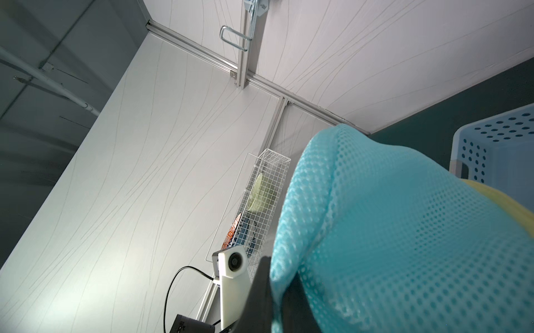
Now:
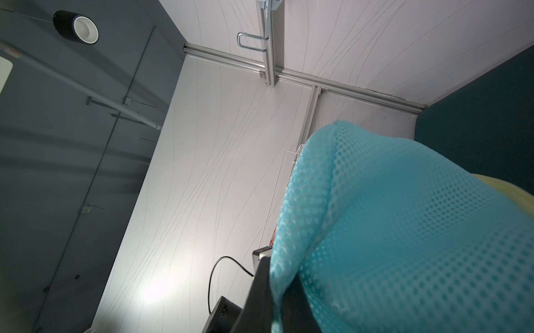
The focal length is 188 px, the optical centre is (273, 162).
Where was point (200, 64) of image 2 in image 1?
[164, 47]
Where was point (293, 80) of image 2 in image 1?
[263, 87]
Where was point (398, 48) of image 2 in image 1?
[355, 79]
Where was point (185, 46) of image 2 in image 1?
[149, 23]
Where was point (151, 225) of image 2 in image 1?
[69, 222]
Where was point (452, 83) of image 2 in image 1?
[390, 118]
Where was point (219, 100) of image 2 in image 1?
[182, 89]
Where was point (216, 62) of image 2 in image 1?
[183, 50]
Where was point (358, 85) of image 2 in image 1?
[319, 105]
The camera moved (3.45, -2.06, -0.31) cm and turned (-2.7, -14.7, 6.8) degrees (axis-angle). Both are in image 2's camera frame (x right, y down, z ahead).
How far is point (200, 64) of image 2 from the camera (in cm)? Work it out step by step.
Same point in image 1: (164, 47)
Lens distortion: small, but non-square pixels can throw off triangulation
Depth ≈ 76.9 cm
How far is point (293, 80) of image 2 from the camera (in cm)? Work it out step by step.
Same point in image 1: (263, 87)
Lens distortion: small, but non-square pixels can throw off triangulation
Depth ≈ 74.4 cm
